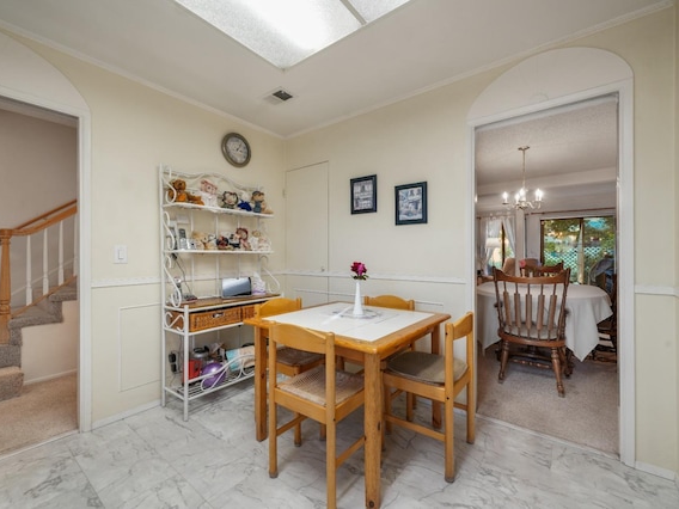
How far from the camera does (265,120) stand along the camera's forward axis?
3.10 m

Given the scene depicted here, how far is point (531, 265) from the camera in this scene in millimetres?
4429

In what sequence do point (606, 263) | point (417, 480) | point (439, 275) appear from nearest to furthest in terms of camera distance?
point (417, 480) < point (439, 275) < point (606, 263)

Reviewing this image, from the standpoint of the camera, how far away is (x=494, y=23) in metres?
1.83

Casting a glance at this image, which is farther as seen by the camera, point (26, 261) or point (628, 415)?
point (26, 261)

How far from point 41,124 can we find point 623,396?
6.08 metres

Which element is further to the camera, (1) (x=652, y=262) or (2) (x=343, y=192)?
(2) (x=343, y=192)

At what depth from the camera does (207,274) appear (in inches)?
112

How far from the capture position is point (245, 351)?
2728 millimetres

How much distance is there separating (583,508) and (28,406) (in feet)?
12.0

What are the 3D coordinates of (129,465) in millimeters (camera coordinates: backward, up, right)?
(-1789, -1183, -1178)

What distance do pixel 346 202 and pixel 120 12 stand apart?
199 centimetres

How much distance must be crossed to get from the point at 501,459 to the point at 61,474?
2430 mm

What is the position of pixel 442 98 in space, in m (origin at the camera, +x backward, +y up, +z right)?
(-2.47, 1.21, 0.80)

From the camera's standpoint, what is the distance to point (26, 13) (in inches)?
68.5

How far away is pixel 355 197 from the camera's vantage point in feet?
9.72

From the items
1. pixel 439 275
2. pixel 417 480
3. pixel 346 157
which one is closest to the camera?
pixel 417 480

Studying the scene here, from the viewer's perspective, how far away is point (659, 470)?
1712 mm

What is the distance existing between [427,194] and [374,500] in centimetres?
201

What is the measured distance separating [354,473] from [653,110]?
8.36 ft

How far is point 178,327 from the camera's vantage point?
2388mm

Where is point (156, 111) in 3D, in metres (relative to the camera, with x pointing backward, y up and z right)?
(-2.52, 1.13, -1.45)
